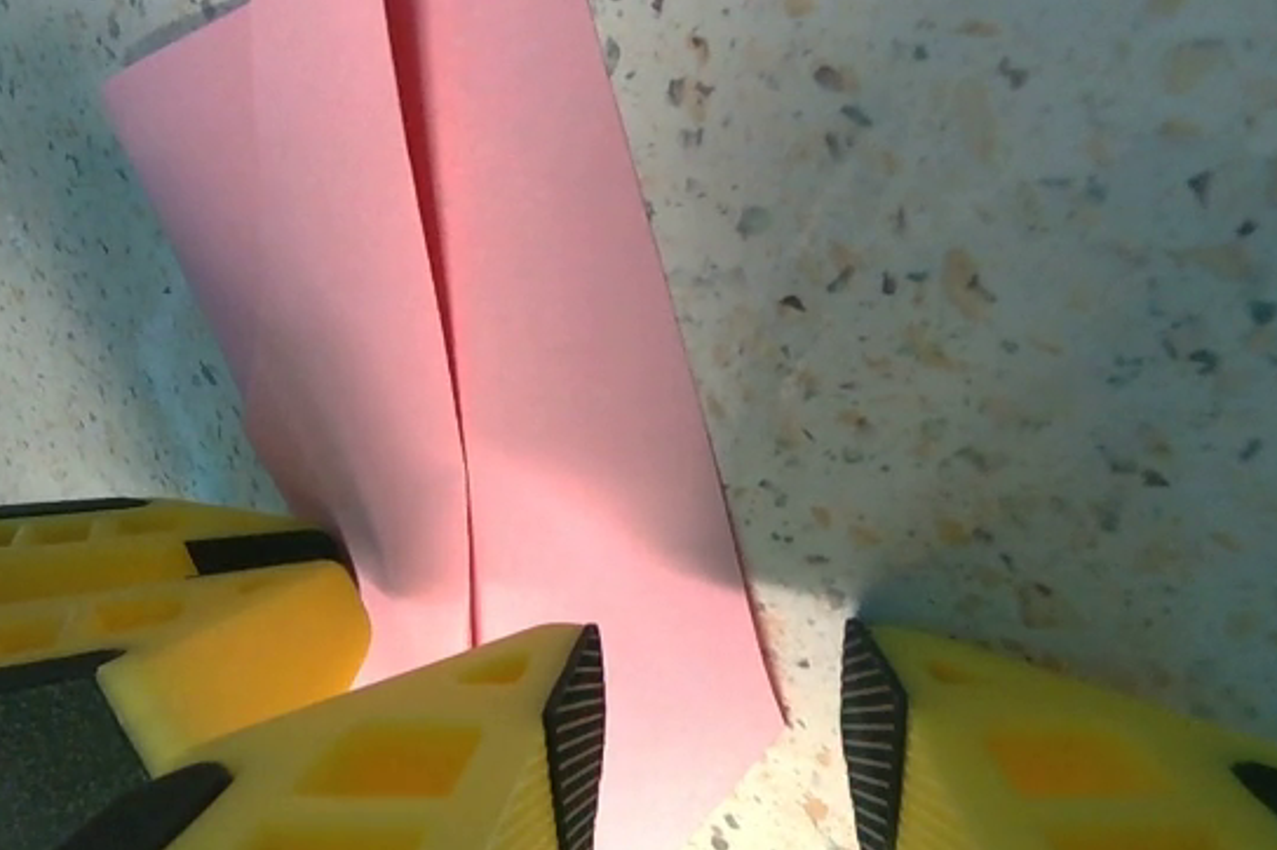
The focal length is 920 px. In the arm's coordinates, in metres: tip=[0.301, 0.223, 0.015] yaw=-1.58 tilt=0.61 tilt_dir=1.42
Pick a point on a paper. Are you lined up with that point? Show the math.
Paper: pixel (573, 473)
Where the gripper would land if it went straight down: (769, 622)
Gap right in the image ≈ -0.028 m
Gap up in the image ≈ 0.011 m
Image right, in the arm's axes = (cos(yaw), sin(yaw)) = (cos(-1.58), sin(-1.58)) = (-0.009, -1.000)
Image up, in the arm's axes = (-sin(yaw), cos(yaw)) = (1.000, -0.009)
Move = gap right × image right + gap up × image up = -0.028 × (-0.009, -1.000) + 0.011 × (1.000, -0.009) = (0.011, 0.028) m
New position = tip + move = (0.301, 0.223) + (0.011, 0.028) = (0.312, 0.251) m
Length of the move = √(0.011² + 0.028²) = 0.030 m
Lined up (within 0.02 m)? 0.030 ≥ 0.02, so no
